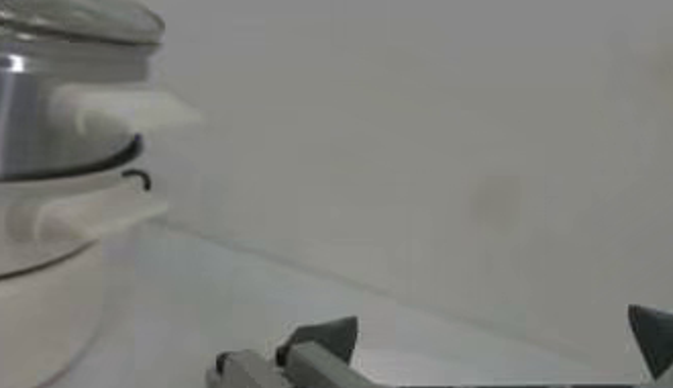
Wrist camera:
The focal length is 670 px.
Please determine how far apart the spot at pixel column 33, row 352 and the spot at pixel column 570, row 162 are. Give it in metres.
Looks like 0.485 m.
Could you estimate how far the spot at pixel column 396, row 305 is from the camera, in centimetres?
Looks like 70.6 cm.
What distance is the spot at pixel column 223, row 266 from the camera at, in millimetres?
Maybe 704 mm.
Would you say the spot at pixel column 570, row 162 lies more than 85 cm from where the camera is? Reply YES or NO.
NO
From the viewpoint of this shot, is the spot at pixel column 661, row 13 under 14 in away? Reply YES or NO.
NO
